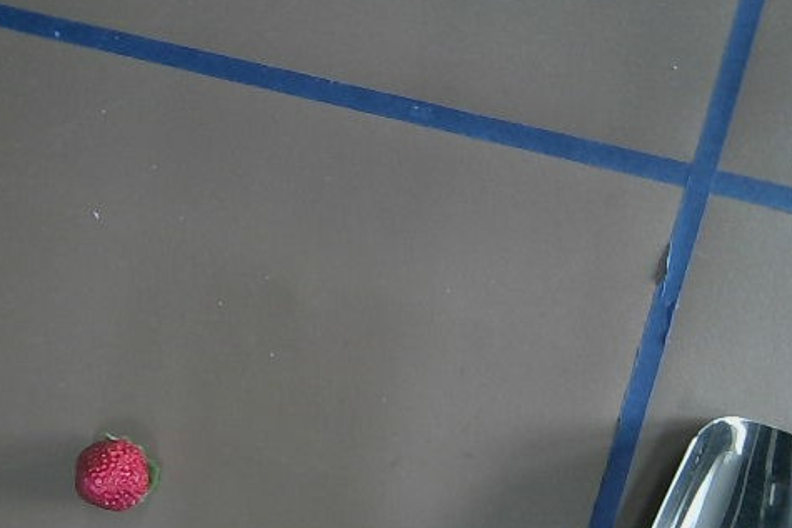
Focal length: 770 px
Measured across, the small red strawberry @ [114, 473] comes to 3.4 cm.
The camera is separated from the small red strawberry @ [114, 473] by 33.0 cm.
